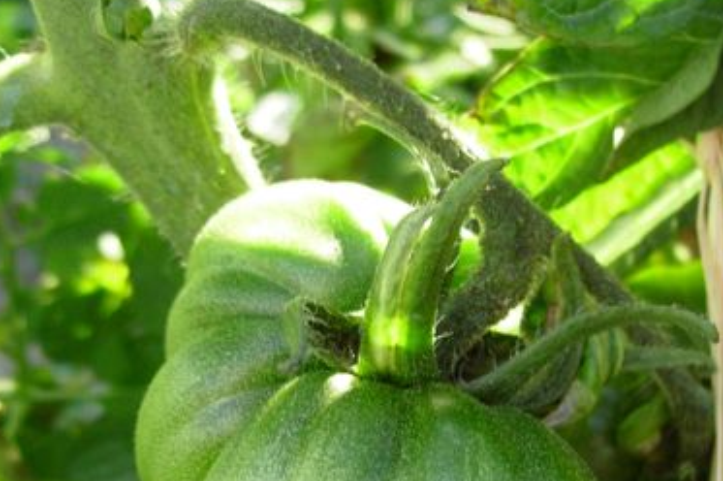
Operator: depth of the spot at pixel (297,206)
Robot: The spot at pixel (297,206) sits 11.7 in from the camera.
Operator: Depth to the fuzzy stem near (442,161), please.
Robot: The fuzzy stem near (442,161) lies at roughly 11.2 in from the camera.
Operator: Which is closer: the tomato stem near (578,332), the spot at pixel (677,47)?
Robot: Out of the tomato stem near (578,332) and the spot at pixel (677,47), closest to the camera is the tomato stem near (578,332).
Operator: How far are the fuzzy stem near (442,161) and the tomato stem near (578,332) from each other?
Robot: Measured in 3D, the distance from the fuzzy stem near (442,161) to the tomato stem near (578,332) is 1.2 in.
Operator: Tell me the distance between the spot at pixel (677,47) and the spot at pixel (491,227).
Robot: The distance separating the spot at pixel (677,47) and the spot at pixel (491,227) is roughly 2.3 in.
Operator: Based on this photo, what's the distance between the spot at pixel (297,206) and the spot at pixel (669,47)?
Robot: The straight-line distance between the spot at pixel (297,206) and the spot at pixel (669,47) is 2.6 in.
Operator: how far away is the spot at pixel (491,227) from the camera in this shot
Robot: From the lens, the spot at pixel (491,227) is about 11.1 in away.
